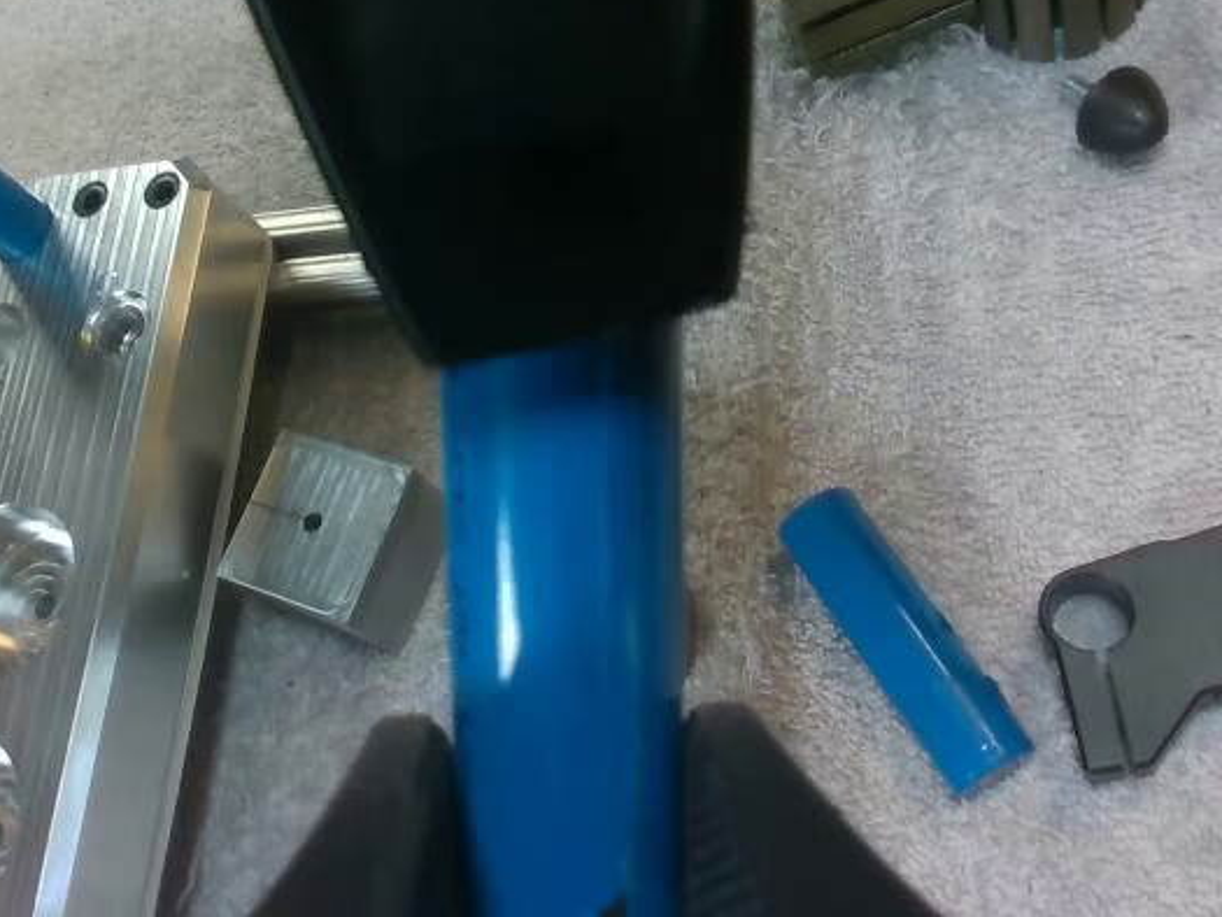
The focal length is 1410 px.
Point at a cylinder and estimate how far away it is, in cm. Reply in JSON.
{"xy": [557, 569], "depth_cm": 8.8}
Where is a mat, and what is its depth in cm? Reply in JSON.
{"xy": [811, 382], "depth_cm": 32.7}
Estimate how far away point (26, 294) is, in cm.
35.5
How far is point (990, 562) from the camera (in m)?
0.297
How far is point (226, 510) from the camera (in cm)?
34.9
